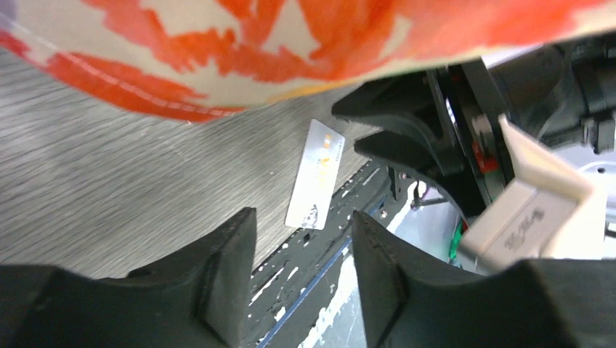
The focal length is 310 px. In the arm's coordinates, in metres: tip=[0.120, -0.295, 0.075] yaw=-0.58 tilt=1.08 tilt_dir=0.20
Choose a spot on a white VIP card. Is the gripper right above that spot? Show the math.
White VIP card: at (319, 164)
Spot straight below the gripper: (219, 193)
Offset right in the picture ≈ 0.100 m
Offset up in the picture ≈ 0.004 m
Picture right, in the arm's axes = (cos(yaw), sin(yaw)) = (cos(-0.58), sin(-0.58)) = (0.836, -0.548)
Picture up, in the arm's axes = (-sin(yaw), cos(yaw)) = (0.548, 0.836)
Move = offset right × picture right + offset up × picture up = 0.100 × (0.836, -0.548) + 0.004 × (0.548, 0.836) = (0.086, -0.051) m
Goal = tip + move = (0.120, -0.295) + (0.086, -0.051) = (0.206, -0.346) m
Distance to move = √(0.086² + (-0.051)²) = 0.100 m
Lined up (within 0.02 m)? 0.100 ≥ 0.02, so no
